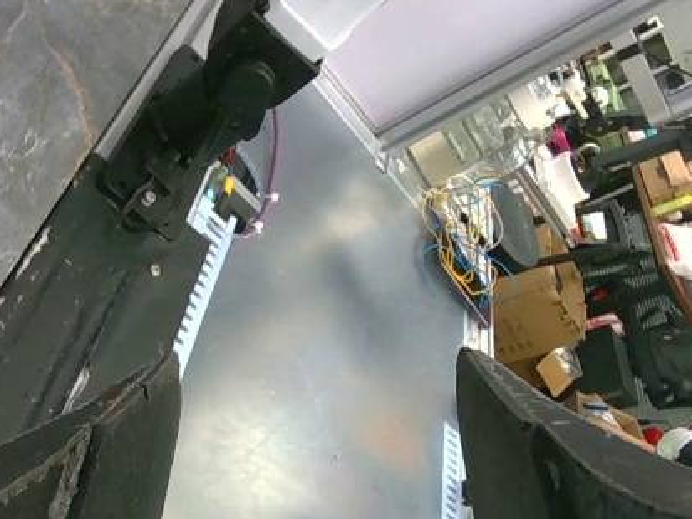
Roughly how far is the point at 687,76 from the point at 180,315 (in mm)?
784

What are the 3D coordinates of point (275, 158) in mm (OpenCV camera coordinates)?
(-68, -97, 634)

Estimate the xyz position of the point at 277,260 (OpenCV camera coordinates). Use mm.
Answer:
(-61, 1, 581)

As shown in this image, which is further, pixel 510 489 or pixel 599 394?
pixel 599 394

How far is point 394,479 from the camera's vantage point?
60.3 centimetres

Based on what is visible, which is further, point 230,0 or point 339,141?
point 339,141

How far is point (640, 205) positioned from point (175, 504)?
11.479 ft

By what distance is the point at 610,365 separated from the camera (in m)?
3.230

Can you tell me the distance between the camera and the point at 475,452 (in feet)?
0.424

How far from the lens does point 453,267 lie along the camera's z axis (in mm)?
853

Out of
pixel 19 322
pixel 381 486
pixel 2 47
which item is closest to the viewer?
pixel 19 322

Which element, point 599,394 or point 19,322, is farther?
point 599,394

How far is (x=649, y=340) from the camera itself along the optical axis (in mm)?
3866

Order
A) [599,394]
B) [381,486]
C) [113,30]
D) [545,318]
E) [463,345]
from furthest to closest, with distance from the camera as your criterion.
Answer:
[599,394], [545,318], [463,345], [381,486], [113,30]

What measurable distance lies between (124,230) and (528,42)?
52.3 centimetres

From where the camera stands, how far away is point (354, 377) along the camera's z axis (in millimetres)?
610

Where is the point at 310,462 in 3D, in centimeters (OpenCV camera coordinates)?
(-2.8, 16.2, 51.6)

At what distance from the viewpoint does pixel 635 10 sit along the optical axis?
700mm

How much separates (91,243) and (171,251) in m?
0.067

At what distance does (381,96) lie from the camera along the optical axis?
82.6cm

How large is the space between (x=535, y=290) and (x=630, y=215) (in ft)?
4.363

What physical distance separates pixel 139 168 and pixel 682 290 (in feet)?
10.213

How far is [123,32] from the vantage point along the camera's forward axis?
0.528 m
